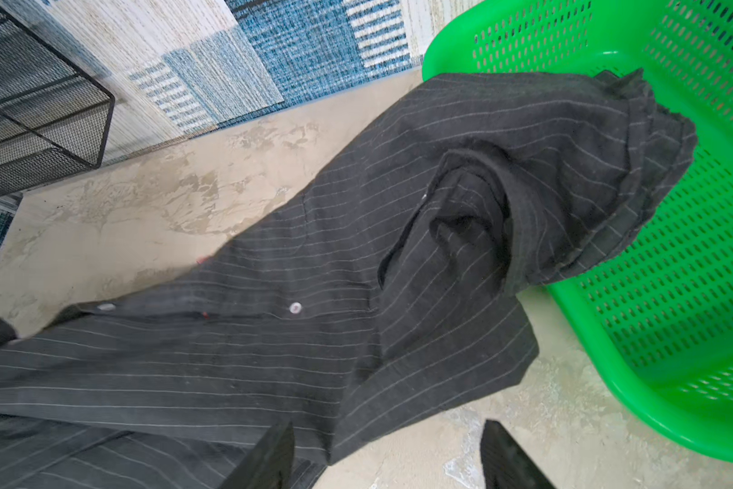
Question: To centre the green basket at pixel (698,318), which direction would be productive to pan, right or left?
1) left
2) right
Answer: 2)

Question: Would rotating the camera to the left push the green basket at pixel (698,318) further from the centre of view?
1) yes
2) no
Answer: 1)

